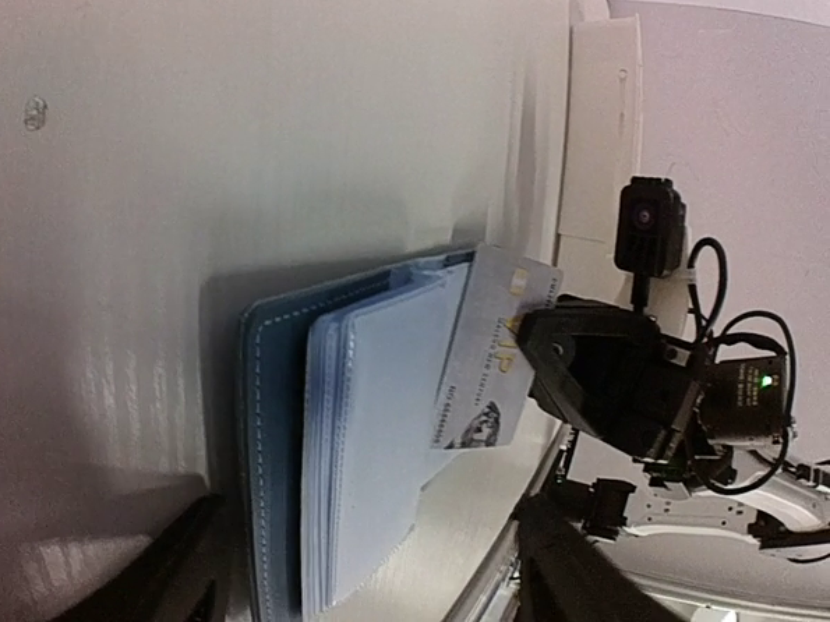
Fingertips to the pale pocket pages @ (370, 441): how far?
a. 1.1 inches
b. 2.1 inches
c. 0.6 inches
a
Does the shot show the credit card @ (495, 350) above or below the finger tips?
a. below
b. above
b
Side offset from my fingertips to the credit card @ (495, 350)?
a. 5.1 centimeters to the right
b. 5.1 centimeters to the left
a
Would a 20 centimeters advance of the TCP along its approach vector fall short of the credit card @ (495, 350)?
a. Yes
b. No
b
